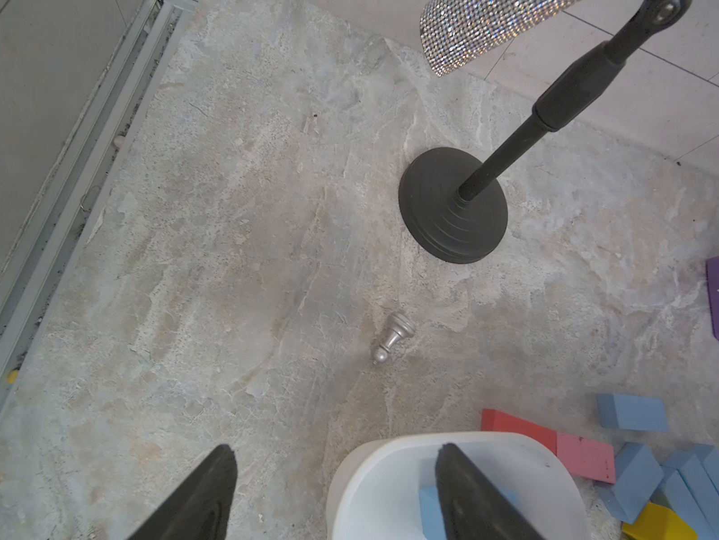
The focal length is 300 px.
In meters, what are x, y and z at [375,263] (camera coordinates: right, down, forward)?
(0.013, -0.005, 0.266)

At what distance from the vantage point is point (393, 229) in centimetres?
28.2

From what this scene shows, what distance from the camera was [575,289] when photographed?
32.6cm

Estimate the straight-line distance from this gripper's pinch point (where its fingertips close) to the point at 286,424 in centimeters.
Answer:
13.1

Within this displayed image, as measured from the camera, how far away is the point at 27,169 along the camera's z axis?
20.2cm

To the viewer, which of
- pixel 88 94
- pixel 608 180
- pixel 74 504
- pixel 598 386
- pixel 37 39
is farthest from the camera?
pixel 608 180

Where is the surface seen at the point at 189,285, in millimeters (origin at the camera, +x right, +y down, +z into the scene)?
(-126, 11, 213)

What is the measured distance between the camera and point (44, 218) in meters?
0.209

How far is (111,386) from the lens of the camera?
0.592 feet

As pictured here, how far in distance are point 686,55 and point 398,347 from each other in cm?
43.7

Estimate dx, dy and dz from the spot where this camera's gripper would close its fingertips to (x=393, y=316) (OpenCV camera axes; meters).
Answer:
(0.033, -0.020, 0.143)

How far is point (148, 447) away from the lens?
6.95 inches

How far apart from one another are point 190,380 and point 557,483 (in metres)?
0.245

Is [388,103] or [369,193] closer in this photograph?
[369,193]

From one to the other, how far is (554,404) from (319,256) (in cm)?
24.3

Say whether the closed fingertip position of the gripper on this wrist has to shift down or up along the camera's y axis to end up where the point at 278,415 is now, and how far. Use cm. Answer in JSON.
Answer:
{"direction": "down", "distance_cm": 4.2}

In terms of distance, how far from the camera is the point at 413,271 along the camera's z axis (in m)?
0.275

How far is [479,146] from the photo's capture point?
0.347 metres

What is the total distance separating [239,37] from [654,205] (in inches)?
20.30

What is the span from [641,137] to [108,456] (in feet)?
2.145

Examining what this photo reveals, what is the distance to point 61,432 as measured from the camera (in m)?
0.165

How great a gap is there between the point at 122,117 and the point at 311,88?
168 millimetres

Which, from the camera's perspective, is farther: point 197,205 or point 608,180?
point 608,180

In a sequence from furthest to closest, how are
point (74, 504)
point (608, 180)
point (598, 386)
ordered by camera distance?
point (608, 180) → point (598, 386) → point (74, 504)

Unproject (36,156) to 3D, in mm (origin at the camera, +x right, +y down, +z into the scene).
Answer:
(-236, -78, 206)

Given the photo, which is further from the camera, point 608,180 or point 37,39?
point 608,180

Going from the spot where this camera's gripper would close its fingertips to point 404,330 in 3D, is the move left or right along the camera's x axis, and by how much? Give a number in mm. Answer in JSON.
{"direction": "right", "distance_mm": 40}
